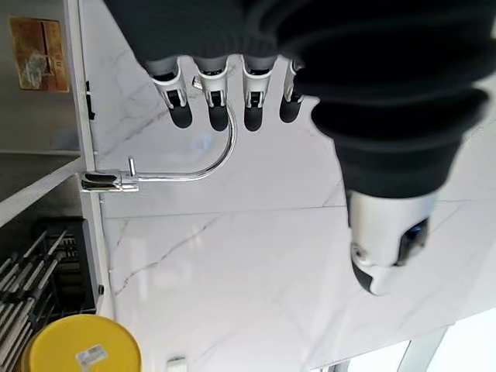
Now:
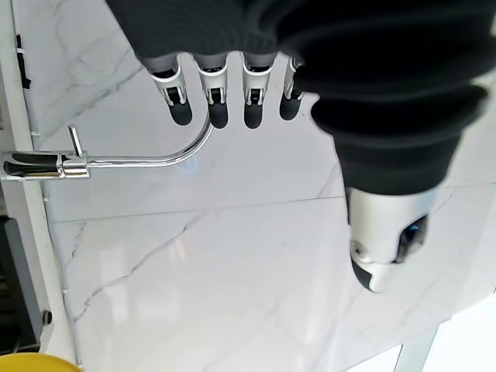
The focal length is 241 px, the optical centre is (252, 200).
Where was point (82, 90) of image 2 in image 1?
[132, 120]
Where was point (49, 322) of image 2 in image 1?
[102, 294]
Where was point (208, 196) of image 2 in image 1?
[224, 203]
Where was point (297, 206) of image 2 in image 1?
[301, 214]
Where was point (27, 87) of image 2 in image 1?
[92, 118]
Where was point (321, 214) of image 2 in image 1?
[322, 221]
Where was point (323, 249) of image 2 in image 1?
[323, 252]
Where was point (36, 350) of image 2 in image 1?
[94, 313]
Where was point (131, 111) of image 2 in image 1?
[167, 135]
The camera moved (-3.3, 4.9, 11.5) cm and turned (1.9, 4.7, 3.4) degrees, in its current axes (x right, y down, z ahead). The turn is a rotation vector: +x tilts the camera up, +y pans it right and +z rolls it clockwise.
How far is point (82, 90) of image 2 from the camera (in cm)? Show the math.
In image 1: (132, 120)
Lens distortion: small
Corrected for the turn = (132, 120) rotated by (-1.9, -4.7, -3.4) degrees = (103, 133)
Disparity in y = 133 - 90 = 43 px
Pixels from centre = 133 - 200 = -67 px
Depth = (focal length × move down - pixels from centre × move ahead) / disparity = (241 × 4.9 - (-67) × 11.5) / 43 = (1180.9 - (-770.5)) / 43 = 1951.4 / 43 = 45.4 cm
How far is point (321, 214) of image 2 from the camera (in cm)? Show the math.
In image 1: (322, 221)
Lens distortion: small
Corrected for the turn = (322, 221) rotated by (-1.9, -4.7, -3.4) degrees = (303, 225)
Disparity in x = 303 - 321 = -18 px
Pixels from centre = 303 - 252 = 51 px
Depth = (focal length × move right - pixels from centre × move ahead) / disparity = (241 × (-3.3) - 51 × 11.5) / (-18) = (-795.3 - 586.5) / (-18) = -1381.8 / (-18) = 76.8 cm
